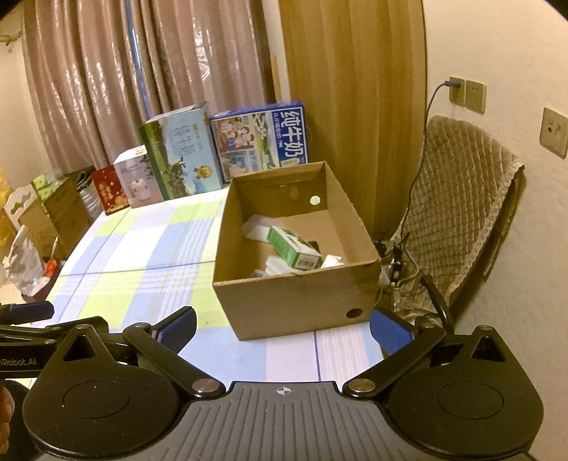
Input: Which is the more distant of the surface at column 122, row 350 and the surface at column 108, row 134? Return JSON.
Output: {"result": "surface at column 108, row 134"}
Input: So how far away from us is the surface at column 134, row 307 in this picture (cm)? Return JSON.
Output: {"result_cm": 47.0}
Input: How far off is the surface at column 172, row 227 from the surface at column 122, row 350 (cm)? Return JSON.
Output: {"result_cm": 65.5}
